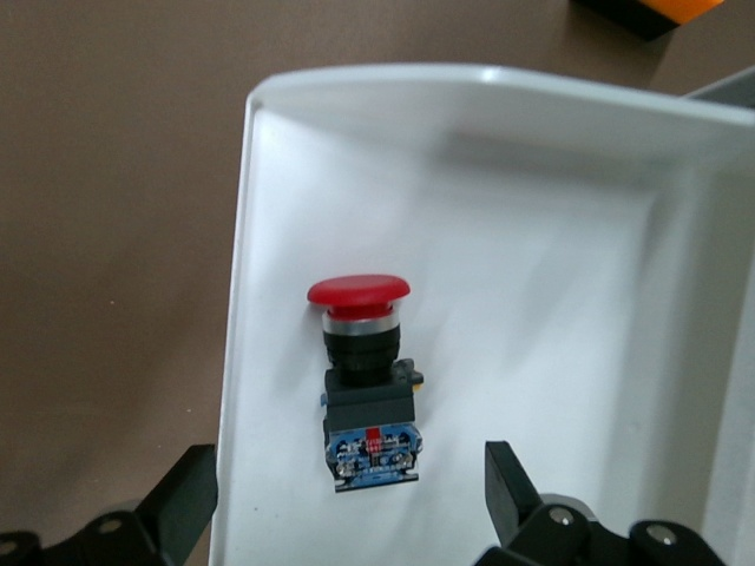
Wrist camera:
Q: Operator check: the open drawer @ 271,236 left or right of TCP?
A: Left
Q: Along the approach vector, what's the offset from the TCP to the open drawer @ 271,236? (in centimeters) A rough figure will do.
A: Roughly 4 cm
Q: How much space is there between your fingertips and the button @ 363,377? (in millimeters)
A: Roughly 35 mm
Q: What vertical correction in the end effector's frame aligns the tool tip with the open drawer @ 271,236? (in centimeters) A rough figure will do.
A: Up: 8 cm
